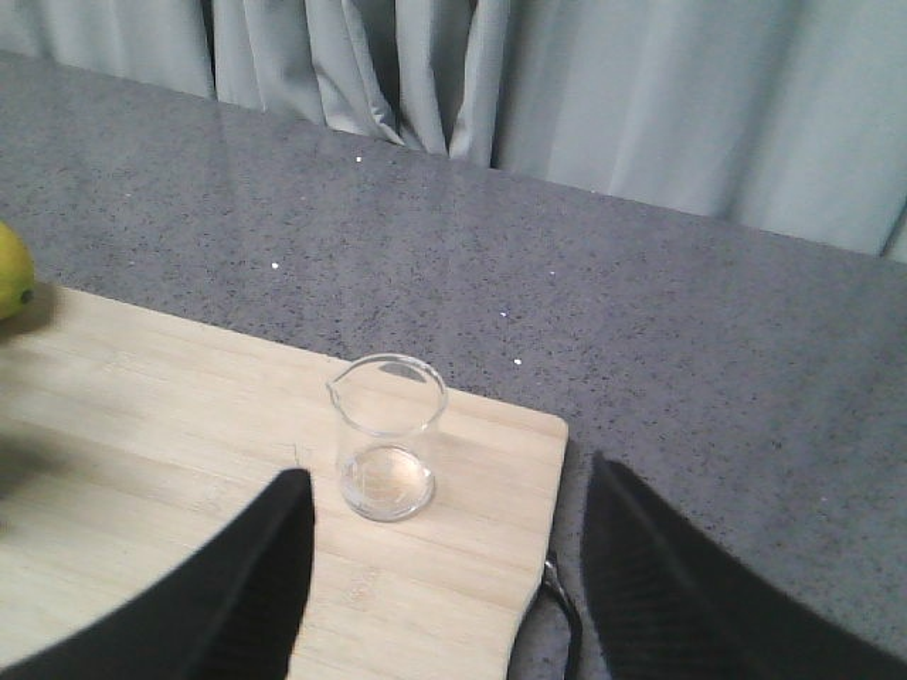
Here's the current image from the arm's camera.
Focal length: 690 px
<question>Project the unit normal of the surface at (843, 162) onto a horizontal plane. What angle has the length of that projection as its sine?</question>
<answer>89°</answer>
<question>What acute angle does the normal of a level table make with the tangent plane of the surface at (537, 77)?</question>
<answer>0°</answer>
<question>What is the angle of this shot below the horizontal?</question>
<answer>39°</answer>
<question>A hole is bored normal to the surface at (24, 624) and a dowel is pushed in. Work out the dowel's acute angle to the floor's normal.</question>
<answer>1°</answer>
